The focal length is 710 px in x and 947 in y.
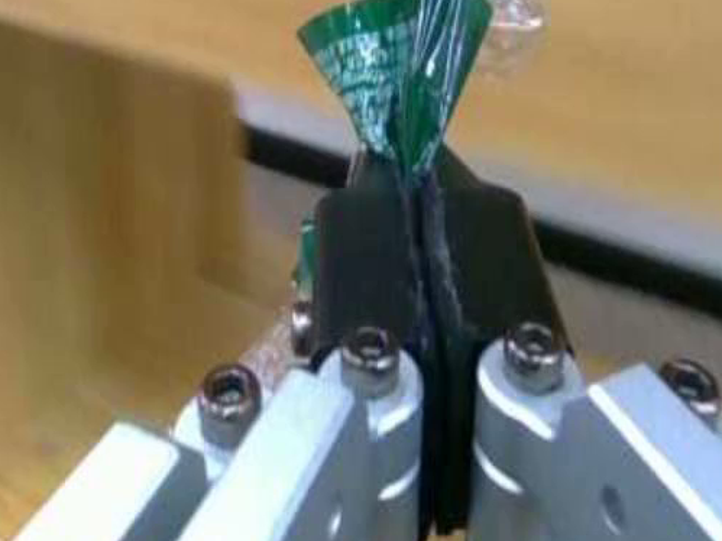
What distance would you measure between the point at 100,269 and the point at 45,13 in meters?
0.393

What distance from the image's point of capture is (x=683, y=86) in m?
0.186

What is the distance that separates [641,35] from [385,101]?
8.9 cm

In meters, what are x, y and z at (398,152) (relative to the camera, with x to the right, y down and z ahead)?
(0.007, -0.017, 0.136)

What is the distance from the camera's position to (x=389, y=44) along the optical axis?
0.136m

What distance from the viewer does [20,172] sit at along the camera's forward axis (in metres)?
0.543

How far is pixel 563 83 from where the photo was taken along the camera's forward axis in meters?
0.200

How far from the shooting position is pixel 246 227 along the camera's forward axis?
78.3cm

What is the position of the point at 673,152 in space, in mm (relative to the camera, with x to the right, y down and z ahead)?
(86, -25, 193)

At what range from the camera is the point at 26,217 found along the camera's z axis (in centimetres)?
55.9

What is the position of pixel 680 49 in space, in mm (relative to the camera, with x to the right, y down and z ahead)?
(84, -44, 183)

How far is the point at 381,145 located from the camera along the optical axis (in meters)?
0.137

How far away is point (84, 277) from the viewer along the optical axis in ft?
2.082

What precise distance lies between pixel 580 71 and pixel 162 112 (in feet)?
1.849

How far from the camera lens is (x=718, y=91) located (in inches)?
7.19

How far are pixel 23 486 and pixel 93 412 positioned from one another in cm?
7.1

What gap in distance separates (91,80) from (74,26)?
338 millimetres
